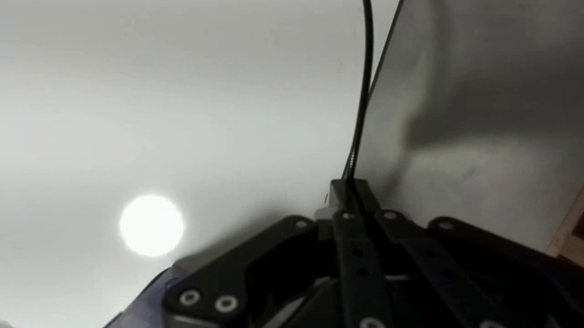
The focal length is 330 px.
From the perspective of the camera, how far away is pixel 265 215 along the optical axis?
0.260 meters

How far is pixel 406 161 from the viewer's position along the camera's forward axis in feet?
0.782

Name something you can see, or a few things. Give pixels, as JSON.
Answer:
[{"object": "black cord", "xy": [364, 89]}]

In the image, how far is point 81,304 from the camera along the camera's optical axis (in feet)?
0.971

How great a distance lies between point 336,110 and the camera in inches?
9.40

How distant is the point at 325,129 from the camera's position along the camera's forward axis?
0.794ft

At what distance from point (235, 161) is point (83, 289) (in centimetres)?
18.3

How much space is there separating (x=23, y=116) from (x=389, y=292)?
31.2 centimetres

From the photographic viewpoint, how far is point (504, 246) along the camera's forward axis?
0.109m

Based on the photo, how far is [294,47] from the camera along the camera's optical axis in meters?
0.234

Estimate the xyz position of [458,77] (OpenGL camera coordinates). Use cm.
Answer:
(11.1, 5.9, -22.4)

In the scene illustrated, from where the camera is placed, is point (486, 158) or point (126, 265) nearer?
point (486, 158)

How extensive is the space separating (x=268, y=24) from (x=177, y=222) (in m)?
0.167

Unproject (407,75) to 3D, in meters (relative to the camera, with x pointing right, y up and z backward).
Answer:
(0.078, 0.061, -0.229)

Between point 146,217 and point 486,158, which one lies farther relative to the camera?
point 146,217

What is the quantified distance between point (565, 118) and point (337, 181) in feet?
0.557

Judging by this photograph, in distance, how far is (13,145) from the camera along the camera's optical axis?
275mm

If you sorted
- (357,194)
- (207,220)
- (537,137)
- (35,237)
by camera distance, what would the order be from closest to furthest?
(357,194), (537,137), (207,220), (35,237)
